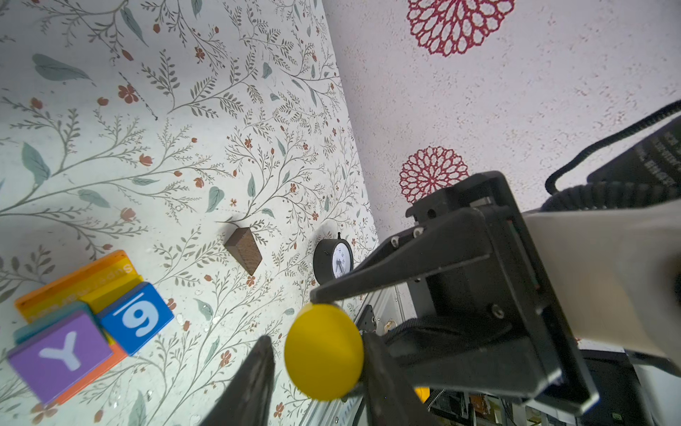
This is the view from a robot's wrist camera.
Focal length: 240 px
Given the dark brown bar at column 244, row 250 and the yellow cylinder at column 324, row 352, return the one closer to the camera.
the yellow cylinder

